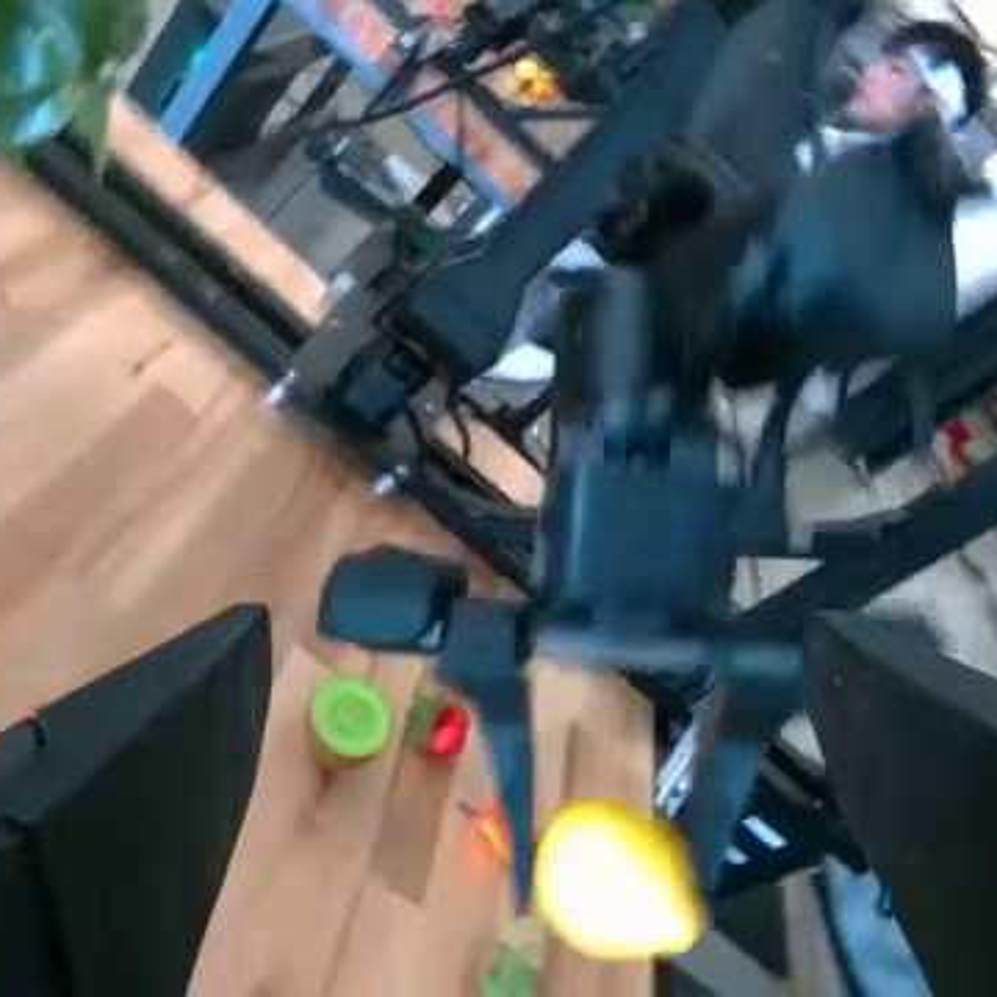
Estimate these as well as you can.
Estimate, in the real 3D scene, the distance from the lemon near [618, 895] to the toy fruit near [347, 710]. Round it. About 10 inches.
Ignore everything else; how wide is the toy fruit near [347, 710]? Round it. About 2 inches.
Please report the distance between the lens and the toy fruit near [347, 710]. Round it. About 19 inches.
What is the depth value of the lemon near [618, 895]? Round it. About 10 inches.
